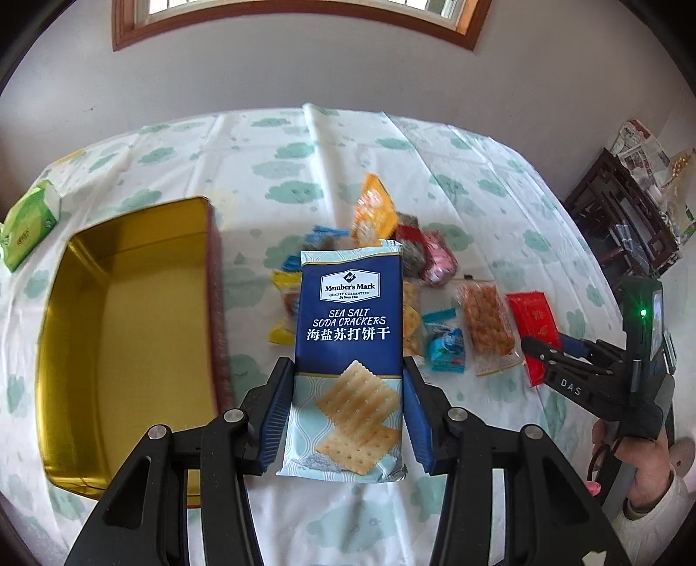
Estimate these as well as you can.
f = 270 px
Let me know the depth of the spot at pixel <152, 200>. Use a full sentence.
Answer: From the lens, the spot at pixel <152, 200> is about 25.5 centimeters away.
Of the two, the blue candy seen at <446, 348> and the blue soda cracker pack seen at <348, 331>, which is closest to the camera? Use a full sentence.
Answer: Between the blue soda cracker pack seen at <348, 331> and the blue candy seen at <446, 348>, the nearer to the camera turns out to be the blue soda cracker pack.
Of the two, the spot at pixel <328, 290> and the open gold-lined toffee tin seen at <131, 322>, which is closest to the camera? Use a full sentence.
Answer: Between the spot at pixel <328, 290> and the open gold-lined toffee tin seen at <131, 322>, the lens is nearest to the spot at pixel <328, 290>.
